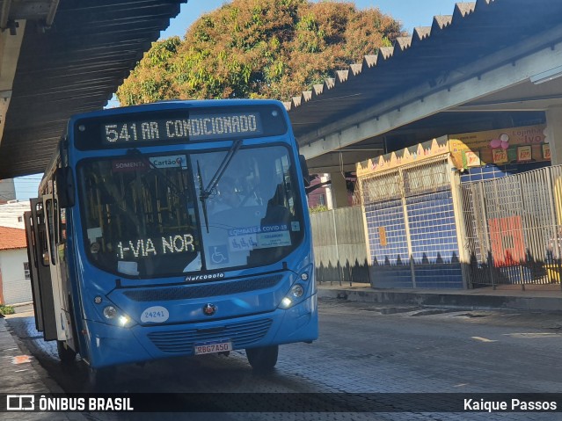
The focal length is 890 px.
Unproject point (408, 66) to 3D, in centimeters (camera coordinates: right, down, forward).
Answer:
(245, -277, 1701)

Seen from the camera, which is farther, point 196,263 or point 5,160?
point 5,160

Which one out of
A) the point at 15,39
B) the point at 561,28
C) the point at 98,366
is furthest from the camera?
the point at 561,28

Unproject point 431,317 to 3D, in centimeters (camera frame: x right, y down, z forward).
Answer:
(270, 192, 1587)

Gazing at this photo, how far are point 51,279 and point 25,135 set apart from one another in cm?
687

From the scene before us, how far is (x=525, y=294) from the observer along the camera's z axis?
51.7 ft

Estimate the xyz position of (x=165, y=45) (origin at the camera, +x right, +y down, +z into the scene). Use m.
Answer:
(-5.59, -8.03, 43.00)

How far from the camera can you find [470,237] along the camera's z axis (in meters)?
19.1

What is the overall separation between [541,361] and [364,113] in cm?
1366

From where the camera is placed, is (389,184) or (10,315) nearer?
(389,184)

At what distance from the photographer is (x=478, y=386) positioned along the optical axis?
26.6 ft

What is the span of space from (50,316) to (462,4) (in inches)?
309

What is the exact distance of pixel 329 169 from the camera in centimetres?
3159

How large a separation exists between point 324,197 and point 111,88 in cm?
3401

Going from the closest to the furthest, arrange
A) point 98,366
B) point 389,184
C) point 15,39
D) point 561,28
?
point 98,366 < point 15,39 < point 561,28 < point 389,184

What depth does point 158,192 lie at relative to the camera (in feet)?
29.7

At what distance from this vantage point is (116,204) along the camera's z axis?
29.6ft

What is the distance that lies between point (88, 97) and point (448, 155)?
786cm

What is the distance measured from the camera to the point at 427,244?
2090cm

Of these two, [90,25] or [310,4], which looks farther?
[310,4]

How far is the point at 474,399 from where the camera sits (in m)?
7.48

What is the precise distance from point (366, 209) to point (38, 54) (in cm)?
1343

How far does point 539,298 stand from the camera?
15.0m
